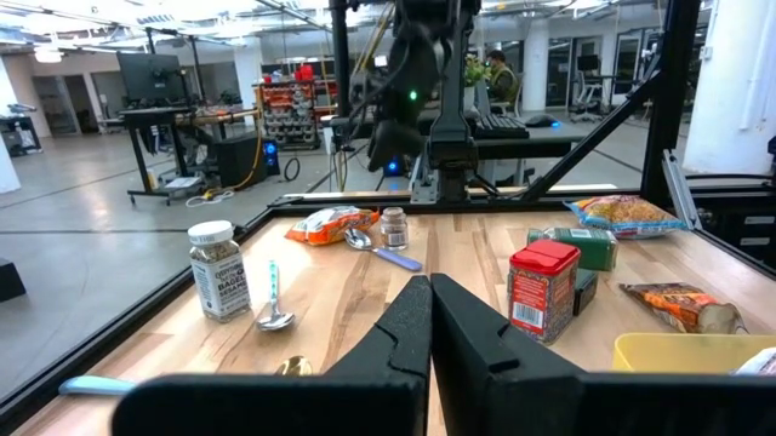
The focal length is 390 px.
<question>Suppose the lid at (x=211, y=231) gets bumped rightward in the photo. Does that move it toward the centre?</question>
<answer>yes</answer>
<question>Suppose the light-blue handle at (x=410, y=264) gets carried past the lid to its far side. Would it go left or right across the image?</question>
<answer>left</answer>
